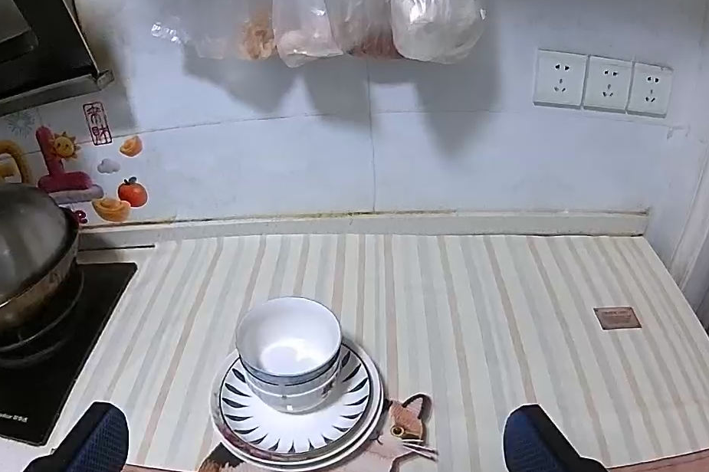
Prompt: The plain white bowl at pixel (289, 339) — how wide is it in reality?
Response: The true width of the plain white bowl at pixel (289, 339) is 11.6 centimeters.

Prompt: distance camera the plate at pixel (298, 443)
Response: From where the picture was taken, the plate at pixel (298, 443) is about 51.2 centimeters away.

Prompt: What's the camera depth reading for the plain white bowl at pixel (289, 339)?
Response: From the lens, the plain white bowl at pixel (289, 339) is about 55.6 centimeters away.

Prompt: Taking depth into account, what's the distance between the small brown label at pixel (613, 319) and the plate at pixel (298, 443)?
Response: The small brown label at pixel (613, 319) and the plate at pixel (298, 443) sit about 50.7 centimeters from each other.

